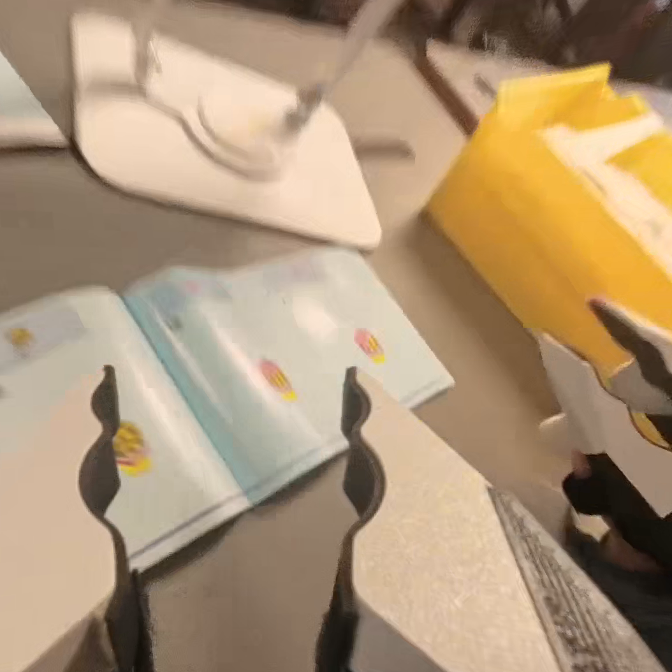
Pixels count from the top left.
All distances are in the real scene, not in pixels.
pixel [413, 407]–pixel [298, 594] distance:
15.4 cm
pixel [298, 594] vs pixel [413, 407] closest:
pixel [298, 594]
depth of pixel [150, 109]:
35.7 cm
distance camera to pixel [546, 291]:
45.1 cm
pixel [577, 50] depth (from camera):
394.1 cm
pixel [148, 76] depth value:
35.2 cm
